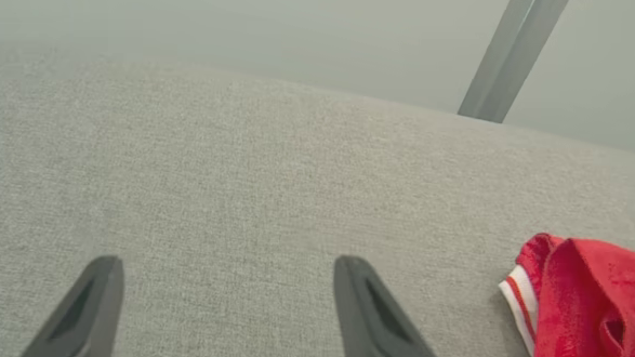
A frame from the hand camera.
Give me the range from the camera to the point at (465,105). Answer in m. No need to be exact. approximately 0.84 metres
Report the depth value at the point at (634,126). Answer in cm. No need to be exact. approximately 88 centimetres
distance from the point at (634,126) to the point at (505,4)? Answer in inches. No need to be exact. approximately 11 inches
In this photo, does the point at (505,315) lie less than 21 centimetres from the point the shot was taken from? no
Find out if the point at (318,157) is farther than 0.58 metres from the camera no
